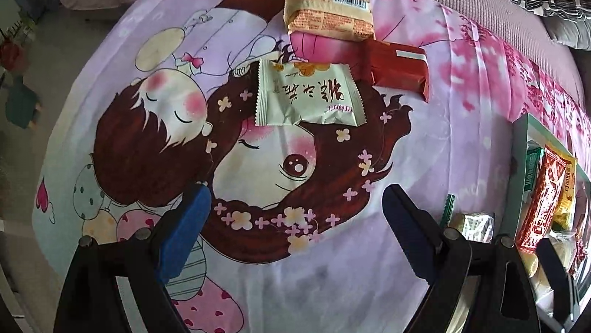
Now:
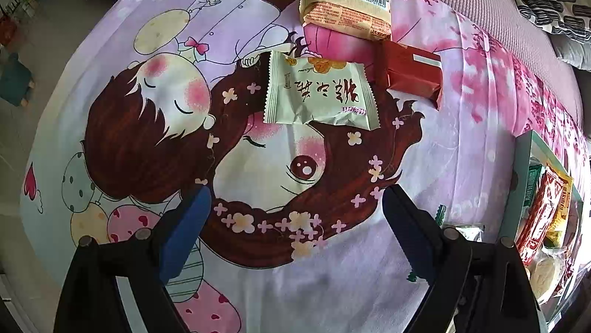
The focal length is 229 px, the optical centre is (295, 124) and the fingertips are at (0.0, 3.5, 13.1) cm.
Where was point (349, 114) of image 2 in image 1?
[336, 112]
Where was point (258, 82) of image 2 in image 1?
[249, 89]
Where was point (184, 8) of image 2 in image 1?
[179, 26]
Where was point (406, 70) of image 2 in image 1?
[390, 66]
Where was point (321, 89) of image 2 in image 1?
[307, 91]
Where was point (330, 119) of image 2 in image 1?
[318, 119]
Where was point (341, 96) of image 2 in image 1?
[326, 96]
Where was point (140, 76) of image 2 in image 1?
[142, 91]
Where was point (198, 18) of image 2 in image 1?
[192, 34]
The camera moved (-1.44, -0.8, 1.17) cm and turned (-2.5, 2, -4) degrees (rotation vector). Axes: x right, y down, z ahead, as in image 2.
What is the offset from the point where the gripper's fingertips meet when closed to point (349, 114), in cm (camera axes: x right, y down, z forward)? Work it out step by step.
Match in image 1: (336, 112)
Lens distortion: small
Corrected for the turn = (336, 112) rotated by (2.5, -2, 4) degrees = (329, 105)
Shift in x = 329 - 349 = -20 px
Pixels from centre = 329 - 295 = 34 px
Depth = (focal length * move right - pixels from centre * move ahead) / shift = (229 * (-1.44) - 34 * 1.17) / (-20) = (-329.76 - 39.78) / (-20) = -369.54 / (-20) = 18.5 cm
Right of the camera = (x - centre x) * depth / focal length = (349 - 295) * 18.5 / 229 = 4.4 cm
Down from the camera = (y - centre y) * depth / focal length = (114 - 124) * 18.5 / 229 = -0.8 cm
Offset = (right, down, depth) - fingertips = (4.4, -0.8, 18.5) - (0.0, 3.5, 13.1) = (4.4, -4.3, 5.4) cm
Between the fingers? no
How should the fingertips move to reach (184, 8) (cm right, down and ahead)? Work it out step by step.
Match in image 1: (179, 26)
Lens distortion: too large to triangulate
Depth by eye: about 21.1 cm
Right of the camera: about -12.5 cm
Down from the camera: about -13.0 cm
Offset = (right, down, depth) - fingertips = (-12.5, -13.0, 21.1) - (0.0, 3.5, 13.1) = (-12.5, -16.5, 8.0) cm
Between the fingers? no
